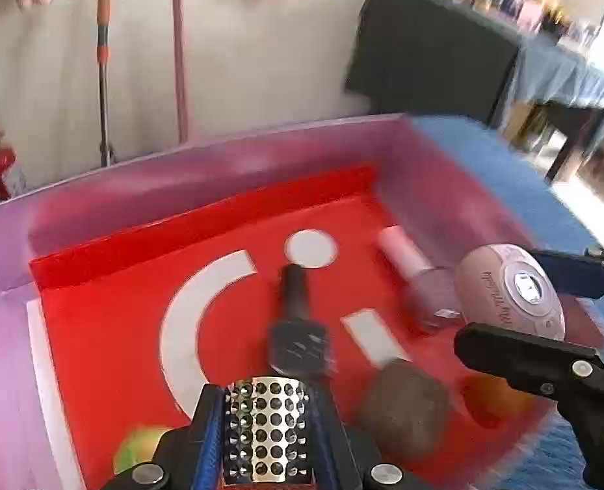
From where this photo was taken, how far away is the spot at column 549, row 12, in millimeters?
Around 1394 millimeters.
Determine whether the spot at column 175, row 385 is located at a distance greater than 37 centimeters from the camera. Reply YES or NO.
NO.
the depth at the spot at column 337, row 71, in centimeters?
Around 155.9 centimeters.
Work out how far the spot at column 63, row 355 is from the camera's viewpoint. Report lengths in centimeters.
Around 19.4 centimeters.
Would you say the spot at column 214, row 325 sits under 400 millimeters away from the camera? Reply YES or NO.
YES.
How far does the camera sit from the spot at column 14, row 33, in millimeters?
Around 821 millimeters.
